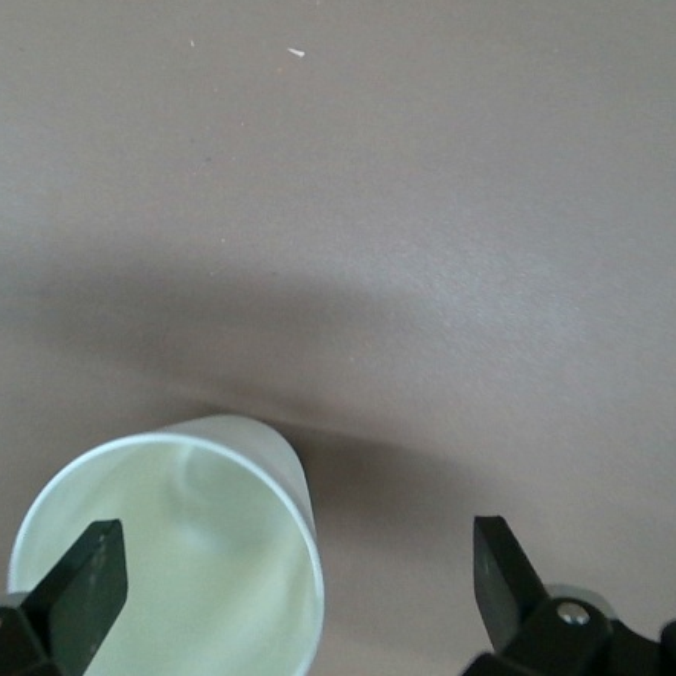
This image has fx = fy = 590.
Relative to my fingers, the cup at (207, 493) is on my left.
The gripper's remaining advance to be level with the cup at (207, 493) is 53 millimetres.
